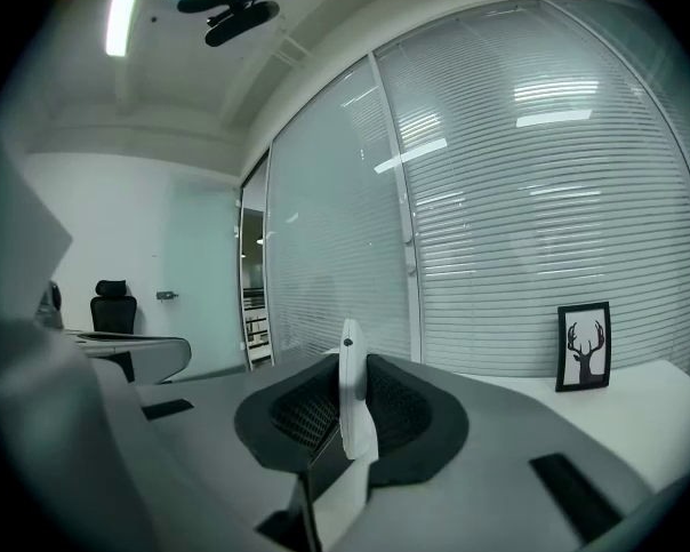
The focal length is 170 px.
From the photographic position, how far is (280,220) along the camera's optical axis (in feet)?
3.862

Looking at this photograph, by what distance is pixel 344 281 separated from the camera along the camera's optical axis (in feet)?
2.557

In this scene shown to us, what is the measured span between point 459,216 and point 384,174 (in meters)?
0.340

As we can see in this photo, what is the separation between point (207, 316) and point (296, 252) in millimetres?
1612

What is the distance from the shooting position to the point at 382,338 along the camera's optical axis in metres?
0.657

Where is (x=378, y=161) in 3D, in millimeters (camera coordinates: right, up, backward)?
(136, 477, -631)

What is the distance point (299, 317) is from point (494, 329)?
96.8 centimetres

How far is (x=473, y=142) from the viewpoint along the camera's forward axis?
1.281 feet

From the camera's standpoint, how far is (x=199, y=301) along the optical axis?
5.464 feet

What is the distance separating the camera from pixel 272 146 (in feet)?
4.378

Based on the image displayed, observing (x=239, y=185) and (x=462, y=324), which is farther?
(x=239, y=185)

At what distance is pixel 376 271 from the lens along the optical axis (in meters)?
0.664

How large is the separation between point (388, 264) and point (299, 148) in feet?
3.459

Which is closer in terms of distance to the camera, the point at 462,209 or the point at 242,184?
the point at 462,209

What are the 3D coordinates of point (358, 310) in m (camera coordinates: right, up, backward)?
(0.056, -0.148, -0.732)

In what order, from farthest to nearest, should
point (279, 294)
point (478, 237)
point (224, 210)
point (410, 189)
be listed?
point (224, 210)
point (279, 294)
point (410, 189)
point (478, 237)

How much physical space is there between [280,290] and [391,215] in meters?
0.921

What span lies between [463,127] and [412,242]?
0.462m

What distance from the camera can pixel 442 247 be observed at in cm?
49.8

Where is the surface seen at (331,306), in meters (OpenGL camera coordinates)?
(-0.065, -0.152, -0.843)

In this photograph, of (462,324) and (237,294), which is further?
(237,294)

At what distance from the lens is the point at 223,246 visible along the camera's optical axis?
6.194ft

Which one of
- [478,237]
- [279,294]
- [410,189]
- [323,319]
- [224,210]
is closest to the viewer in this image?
[478,237]
